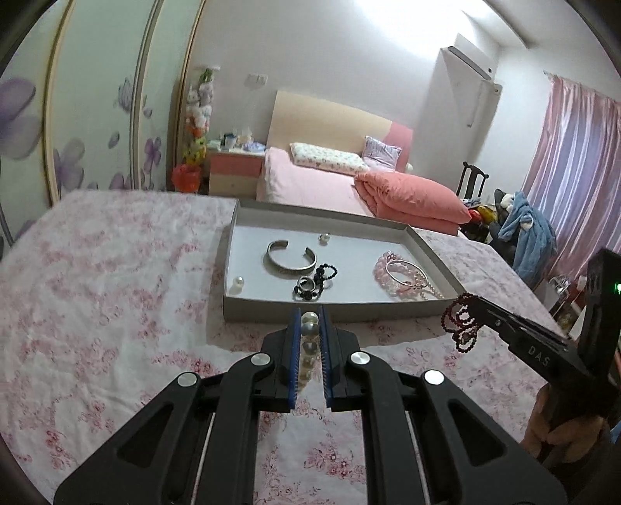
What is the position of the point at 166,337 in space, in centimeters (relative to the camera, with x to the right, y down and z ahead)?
(-12.9, 7.7, 17.7)

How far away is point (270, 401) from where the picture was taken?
2.51 inches

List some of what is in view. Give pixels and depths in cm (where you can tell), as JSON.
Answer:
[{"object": "silver cuff", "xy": [289, 258], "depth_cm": 31.7}, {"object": "flowery cloth", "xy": [101, 295]}, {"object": "dark red bead bracelet", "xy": [462, 323]}, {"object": "ring", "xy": [306, 283]}]

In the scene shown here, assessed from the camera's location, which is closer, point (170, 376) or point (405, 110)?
point (170, 376)

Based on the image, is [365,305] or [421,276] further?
[421,276]

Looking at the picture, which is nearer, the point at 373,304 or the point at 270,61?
the point at 373,304

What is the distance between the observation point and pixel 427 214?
1.281m

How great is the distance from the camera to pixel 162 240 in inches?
11.09

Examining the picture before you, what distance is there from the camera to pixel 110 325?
0.529 ft

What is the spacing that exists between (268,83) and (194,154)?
0.904 metres

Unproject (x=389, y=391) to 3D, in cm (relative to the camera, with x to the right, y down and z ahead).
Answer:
(2.4, 4.2, 6.0)

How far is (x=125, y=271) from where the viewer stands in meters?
0.220

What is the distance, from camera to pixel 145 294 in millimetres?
206

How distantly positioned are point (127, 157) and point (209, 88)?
3.109ft

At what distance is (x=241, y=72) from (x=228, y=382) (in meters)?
2.315

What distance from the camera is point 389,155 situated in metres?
2.154

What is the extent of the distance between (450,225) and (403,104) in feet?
5.009

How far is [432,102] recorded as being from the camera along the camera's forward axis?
203.2 centimetres
